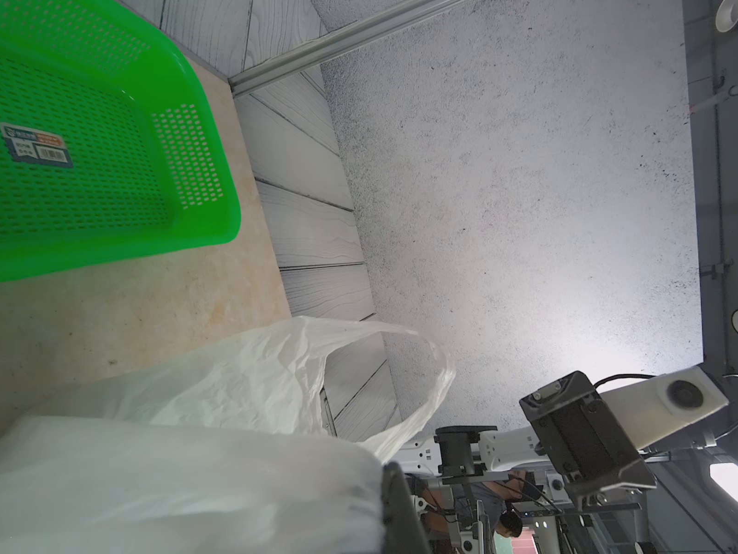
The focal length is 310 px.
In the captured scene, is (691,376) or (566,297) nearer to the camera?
(691,376)

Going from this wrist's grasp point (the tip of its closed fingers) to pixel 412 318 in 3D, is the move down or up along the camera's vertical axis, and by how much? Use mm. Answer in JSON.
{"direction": "down", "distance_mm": 54}

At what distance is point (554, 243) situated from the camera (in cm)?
72.6

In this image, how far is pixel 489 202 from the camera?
0.74m

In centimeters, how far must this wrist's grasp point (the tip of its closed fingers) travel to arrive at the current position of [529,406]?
28.7

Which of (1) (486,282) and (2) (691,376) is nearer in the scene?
(2) (691,376)

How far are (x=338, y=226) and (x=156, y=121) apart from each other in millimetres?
437

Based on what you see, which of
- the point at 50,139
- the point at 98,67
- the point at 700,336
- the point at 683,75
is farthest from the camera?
the point at 700,336

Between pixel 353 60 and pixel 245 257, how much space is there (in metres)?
0.51

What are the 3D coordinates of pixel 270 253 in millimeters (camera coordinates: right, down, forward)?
(-244, -52, 779)

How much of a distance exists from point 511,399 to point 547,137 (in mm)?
604

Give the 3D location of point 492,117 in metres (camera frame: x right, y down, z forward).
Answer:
(0.279, -0.333, 0.715)

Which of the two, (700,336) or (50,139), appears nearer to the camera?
(50,139)

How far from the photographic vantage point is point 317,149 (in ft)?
2.59

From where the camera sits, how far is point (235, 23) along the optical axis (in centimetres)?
61.1

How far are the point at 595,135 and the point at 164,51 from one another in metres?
0.79

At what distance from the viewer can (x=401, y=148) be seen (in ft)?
2.53

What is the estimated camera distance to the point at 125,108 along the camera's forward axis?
45.8 centimetres

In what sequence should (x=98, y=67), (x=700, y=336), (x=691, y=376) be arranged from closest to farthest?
1. (x=691, y=376)
2. (x=98, y=67)
3. (x=700, y=336)

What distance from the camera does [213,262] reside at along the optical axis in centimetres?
56.8

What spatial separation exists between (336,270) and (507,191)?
0.46 m

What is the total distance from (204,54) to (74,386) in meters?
0.62

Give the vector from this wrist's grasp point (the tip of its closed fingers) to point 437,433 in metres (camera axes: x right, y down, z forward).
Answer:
(0.128, 0.217, 0.471)

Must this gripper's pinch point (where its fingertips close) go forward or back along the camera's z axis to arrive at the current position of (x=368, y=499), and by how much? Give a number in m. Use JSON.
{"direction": "back", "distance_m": 0.020}

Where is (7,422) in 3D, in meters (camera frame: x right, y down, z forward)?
(-0.323, 0.121, 0.272)

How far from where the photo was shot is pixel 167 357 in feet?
1.44

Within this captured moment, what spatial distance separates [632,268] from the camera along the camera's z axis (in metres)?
0.70
